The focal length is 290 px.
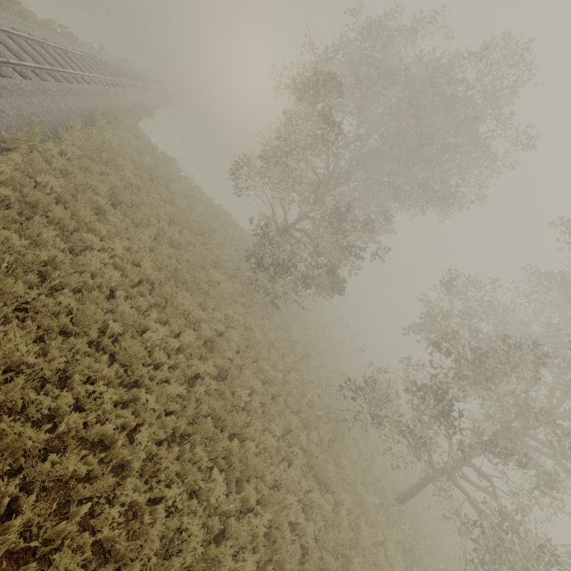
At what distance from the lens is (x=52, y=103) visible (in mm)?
11406

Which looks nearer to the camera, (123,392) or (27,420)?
(27,420)

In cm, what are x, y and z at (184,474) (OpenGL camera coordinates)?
(-218, -407, -616)

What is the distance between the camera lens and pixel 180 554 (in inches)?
194

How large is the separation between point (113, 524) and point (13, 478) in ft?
5.28

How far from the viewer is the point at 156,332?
7629mm

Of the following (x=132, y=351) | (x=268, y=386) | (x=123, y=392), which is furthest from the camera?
(x=268, y=386)

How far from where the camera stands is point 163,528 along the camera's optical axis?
4941 mm

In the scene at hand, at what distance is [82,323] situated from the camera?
20.8 ft

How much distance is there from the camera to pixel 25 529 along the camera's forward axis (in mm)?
3809

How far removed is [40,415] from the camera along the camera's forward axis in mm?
4672

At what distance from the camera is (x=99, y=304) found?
6.96m

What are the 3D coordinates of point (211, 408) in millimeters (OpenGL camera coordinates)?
(-2058, -3389, -7887)

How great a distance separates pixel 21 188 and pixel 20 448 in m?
6.73

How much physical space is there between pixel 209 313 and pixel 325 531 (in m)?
7.82

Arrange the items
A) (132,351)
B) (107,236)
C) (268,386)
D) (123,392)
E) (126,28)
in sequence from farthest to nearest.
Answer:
(126,28)
(268,386)
(107,236)
(132,351)
(123,392)

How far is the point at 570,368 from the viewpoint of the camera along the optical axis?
9766 mm

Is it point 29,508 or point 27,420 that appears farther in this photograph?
point 27,420

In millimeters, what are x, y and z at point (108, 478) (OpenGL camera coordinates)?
(-3143, -3428, -5066)

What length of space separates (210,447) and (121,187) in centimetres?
1110

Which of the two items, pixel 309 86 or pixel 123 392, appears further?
pixel 309 86
